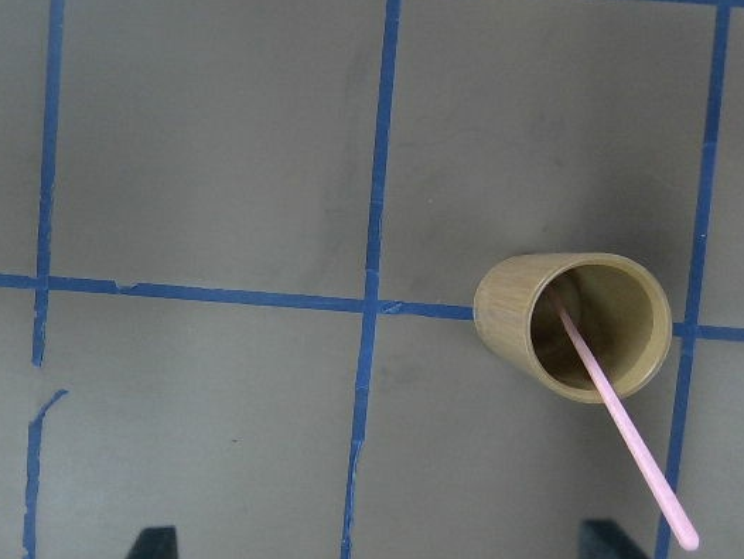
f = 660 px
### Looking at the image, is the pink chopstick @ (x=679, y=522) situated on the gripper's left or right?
For the pink chopstick @ (x=679, y=522), it's right.

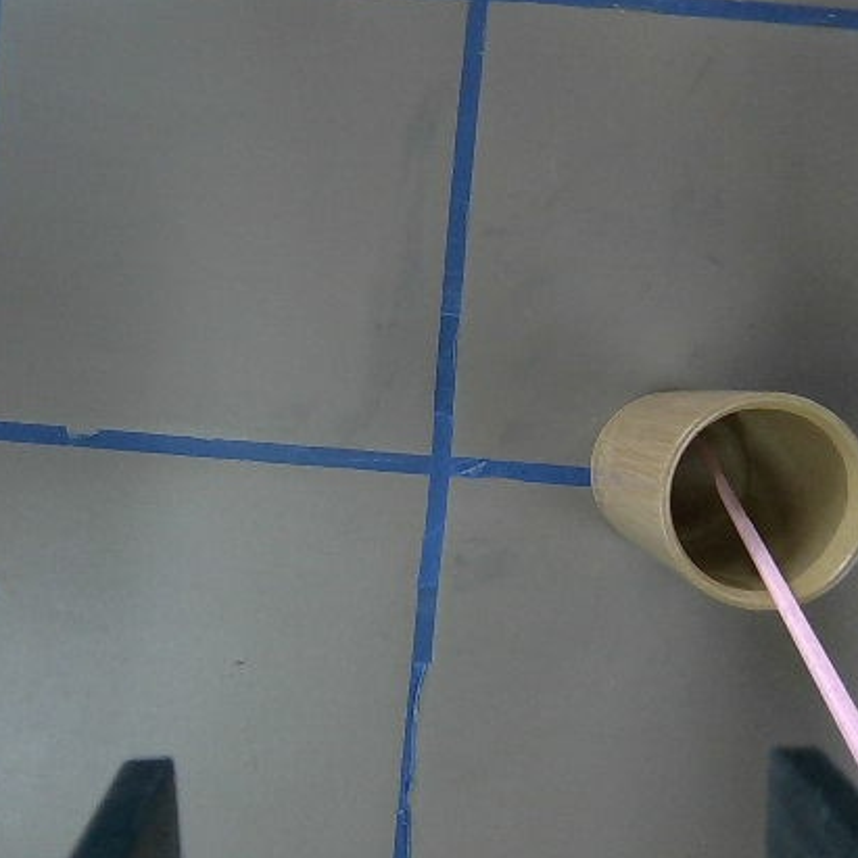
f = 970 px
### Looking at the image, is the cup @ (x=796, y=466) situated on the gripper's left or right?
For the cup @ (x=796, y=466), it's right.

